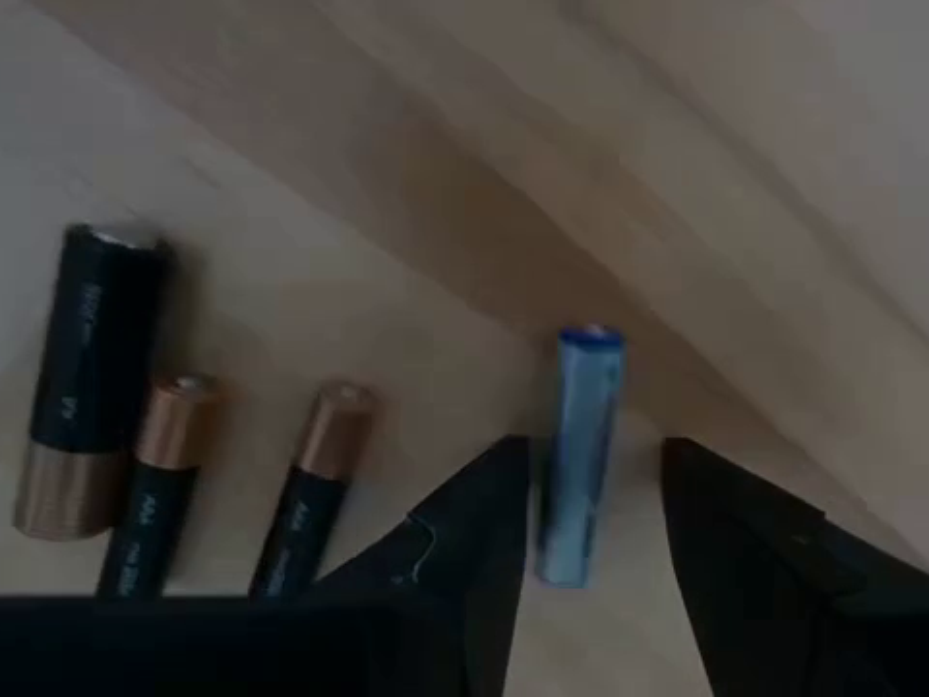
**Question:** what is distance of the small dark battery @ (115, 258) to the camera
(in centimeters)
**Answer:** 8.7 cm

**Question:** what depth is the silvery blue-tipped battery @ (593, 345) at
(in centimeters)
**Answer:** 9.8 cm

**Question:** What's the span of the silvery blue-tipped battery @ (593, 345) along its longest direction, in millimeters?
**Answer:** 45 mm

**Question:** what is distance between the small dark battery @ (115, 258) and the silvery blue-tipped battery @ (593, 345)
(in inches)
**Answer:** 2.8 in

